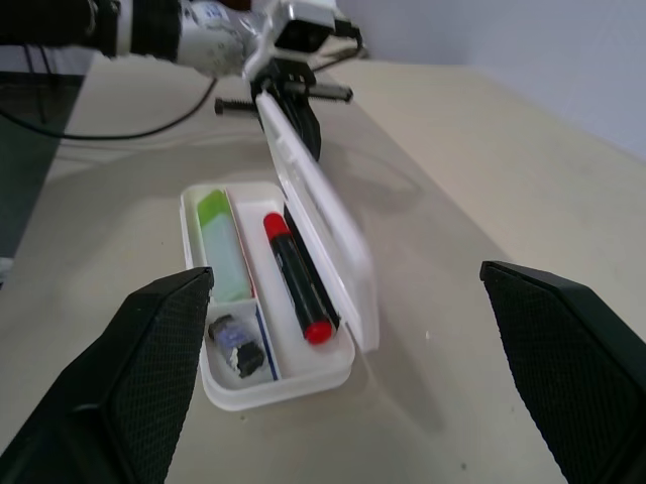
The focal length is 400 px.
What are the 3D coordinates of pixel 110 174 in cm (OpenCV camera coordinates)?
(-19.0, -6.1, 36.0)

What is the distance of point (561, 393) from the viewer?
0.232 ft

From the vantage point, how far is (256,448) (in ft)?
0.638

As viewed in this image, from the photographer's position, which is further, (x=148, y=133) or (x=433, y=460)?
(x=148, y=133)

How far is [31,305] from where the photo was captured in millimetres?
239

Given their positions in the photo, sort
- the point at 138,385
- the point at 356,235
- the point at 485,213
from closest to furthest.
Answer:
the point at 138,385
the point at 356,235
the point at 485,213

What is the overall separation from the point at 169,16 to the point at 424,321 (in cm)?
32.1

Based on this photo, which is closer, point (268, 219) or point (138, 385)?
point (138, 385)

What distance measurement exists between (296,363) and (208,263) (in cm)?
9.4

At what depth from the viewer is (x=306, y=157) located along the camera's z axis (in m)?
0.236

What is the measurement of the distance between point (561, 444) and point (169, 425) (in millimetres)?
71

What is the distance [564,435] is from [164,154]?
40.2cm

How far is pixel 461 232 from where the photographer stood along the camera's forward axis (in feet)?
1.213

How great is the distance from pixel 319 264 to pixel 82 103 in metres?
0.398

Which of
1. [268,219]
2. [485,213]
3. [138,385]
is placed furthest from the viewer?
[485,213]

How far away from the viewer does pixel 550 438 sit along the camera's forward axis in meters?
0.074

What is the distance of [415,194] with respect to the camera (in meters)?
0.418

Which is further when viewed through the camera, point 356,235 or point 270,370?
point 270,370

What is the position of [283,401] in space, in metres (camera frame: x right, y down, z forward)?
(-0.019, 0.087, 0.215)

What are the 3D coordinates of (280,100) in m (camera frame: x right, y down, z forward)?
(-0.032, -0.118, 0.330)

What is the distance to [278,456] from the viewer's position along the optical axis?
193 millimetres

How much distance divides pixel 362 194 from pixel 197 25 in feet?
0.704

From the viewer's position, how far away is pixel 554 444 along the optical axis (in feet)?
0.239
